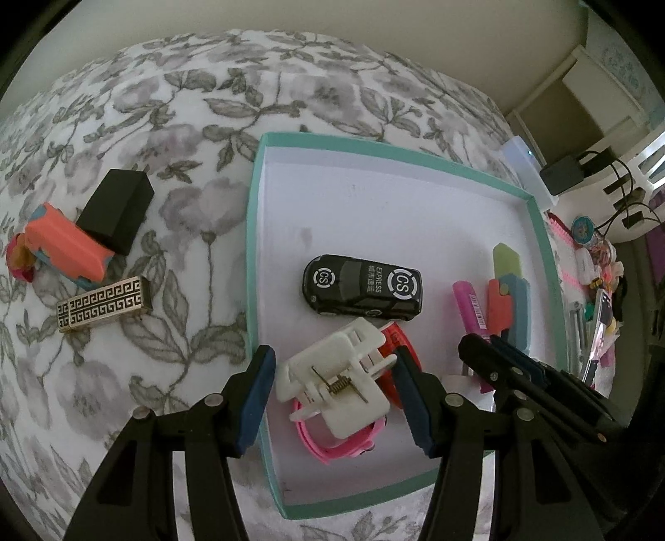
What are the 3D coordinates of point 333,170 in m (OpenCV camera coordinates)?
(0.002, -0.086, 0.178)

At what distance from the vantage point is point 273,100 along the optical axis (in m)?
0.19

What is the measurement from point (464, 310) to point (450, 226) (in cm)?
7.8

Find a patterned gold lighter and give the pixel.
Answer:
[104,303]

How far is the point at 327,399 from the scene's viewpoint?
100mm

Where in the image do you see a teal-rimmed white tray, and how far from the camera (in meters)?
[253,232], 0.128 meters

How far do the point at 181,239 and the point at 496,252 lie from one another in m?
0.25

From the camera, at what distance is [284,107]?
0.613ft

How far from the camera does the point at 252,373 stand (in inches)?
3.69

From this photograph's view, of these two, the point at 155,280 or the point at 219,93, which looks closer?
the point at 155,280

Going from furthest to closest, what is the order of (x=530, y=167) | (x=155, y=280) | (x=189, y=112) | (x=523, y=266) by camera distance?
1. (x=530, y=167)
2. (x=523, y=266)
3. (x=189, y=112)
4. (x=155, y=280)

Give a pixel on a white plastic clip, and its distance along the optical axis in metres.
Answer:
(336, 382), 0.100 metres

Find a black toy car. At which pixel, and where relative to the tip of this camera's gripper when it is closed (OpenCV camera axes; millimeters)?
(363, 286), offset (17, -34, 4)

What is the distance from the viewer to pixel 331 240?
165 millimetres

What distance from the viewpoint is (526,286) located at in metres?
0.15

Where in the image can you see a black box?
(116,207)

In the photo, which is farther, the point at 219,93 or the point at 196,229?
the point at 219,93

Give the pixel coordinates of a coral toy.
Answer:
[62, 249]

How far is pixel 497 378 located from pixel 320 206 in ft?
0.50

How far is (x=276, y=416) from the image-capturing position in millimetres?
132

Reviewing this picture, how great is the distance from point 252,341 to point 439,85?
1.376 feet

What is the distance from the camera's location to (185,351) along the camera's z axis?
0.13m

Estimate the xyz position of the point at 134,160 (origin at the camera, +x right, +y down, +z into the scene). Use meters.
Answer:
(-0.160, -0.102, 0.143)
